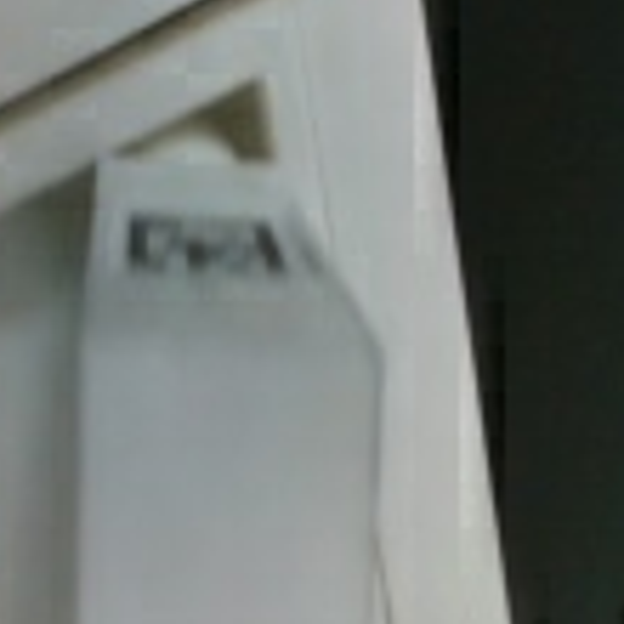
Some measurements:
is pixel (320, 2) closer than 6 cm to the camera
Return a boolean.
false
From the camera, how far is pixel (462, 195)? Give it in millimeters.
About 186 mm.
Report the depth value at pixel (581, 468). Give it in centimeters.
I'd say 19.9 cm.
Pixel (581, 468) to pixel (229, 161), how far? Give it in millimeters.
91 mm
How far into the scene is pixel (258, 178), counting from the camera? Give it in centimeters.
Roughly 14.6 cm from the viewpoint.
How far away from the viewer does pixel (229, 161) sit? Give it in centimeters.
It's roughly 15.1 cm from the lens.
